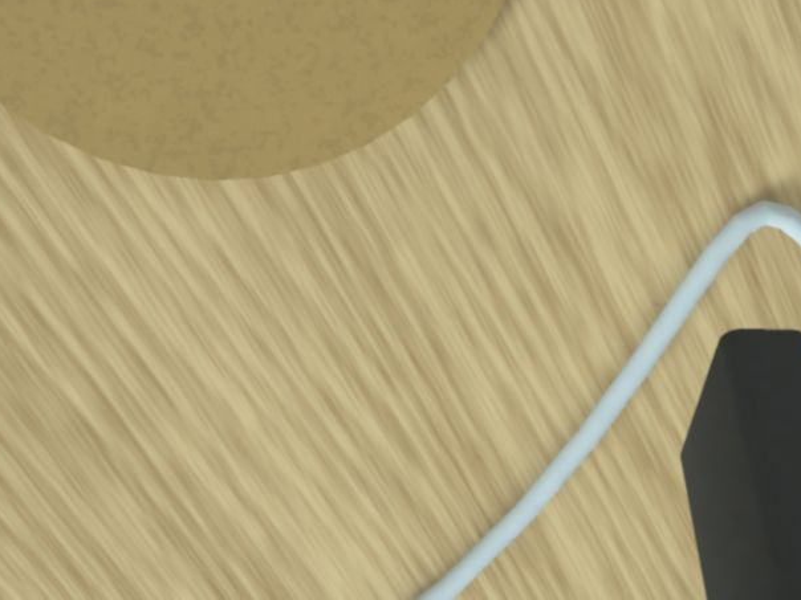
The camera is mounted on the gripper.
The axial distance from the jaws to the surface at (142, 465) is 3.8 cm.
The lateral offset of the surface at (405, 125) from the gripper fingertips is 1.0 cm to the right.
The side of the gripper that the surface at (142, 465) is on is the left.
